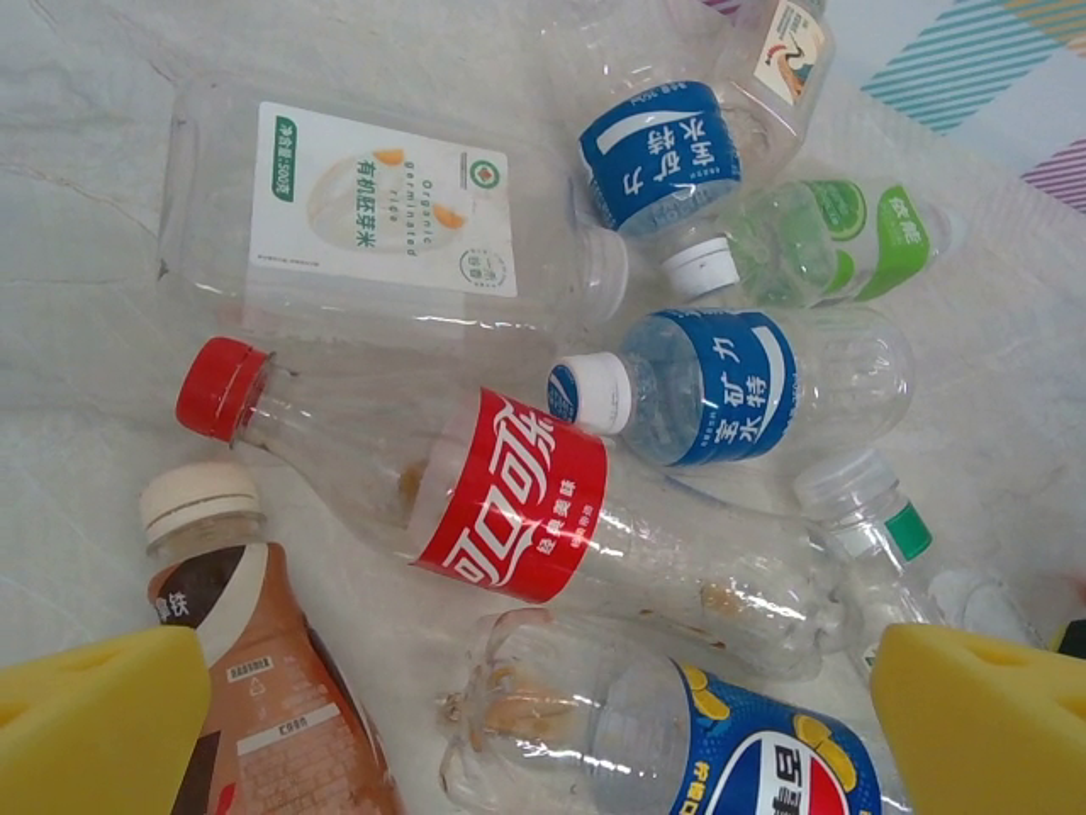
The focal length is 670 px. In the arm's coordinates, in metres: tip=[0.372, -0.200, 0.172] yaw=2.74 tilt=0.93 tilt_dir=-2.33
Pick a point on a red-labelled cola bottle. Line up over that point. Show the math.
Red-labelled cola bottle: pixel (511, 493)
Where the gripper would land: (341, 676)
Error right in the picture ~ 0.032 m
Error up in the picture ~ 0.050 m
Picture right, in the arm's axes = (cos(yaw), sin(yaw)) = (cos(2.74), sin(2.74)) = (-0.920, 0.391)
Picture up, in the arm's axes = (-sin(yaw), cos(yaw)) = (-0.391, -0.920)
Move = error right * picture right + error up * picture up = 0.032 * (-0.920, 0.391) + 0.050 * (-0.391, -0.920) = (-0.049, -0.033) m
New position = tip + move = (0.372, -0.200) + (-0.049, -0.033) = (0.323, -0.233) m
Distance to move = sqrt((-0.049)**2 + (-0.033)**2) = 0.059 m
Lined up already (within 0.02 m)? 0.059 >= 0.02, so no
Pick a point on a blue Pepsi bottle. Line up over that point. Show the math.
Blue Pepsi bottle: pixel (747, 754)
Where the gripper would land: (341, 676)
Error right in the picture ~ 0.112 m
Error up in the picture ~ -0.023 m
Picture right, in the arm's axes = (cos(yaw), sin(yaw)) = (cos(2.74), sin(2.74)) = (-0.920, 0.391)
Picture up, in the arm's axes = (-sin(yaw), cos(yaw)) = (-0.391, -0.920)
Move = error right * picture right + error up * picture up = 0.112 * (-0.920, 0.391) + (-0.023) * (-0.391, -0.920) = (-0.094, 0.065) m
New position = tip + move = (0.372, -0.200) + (-0.094, 0.065) = (0.278, -0.135) m
Distance to move = sqrt((-0.094)**2 + 0.065**2) = 0.114 m
Lined up already (within 0.02 m)? 0.114 >= 0.02, so no
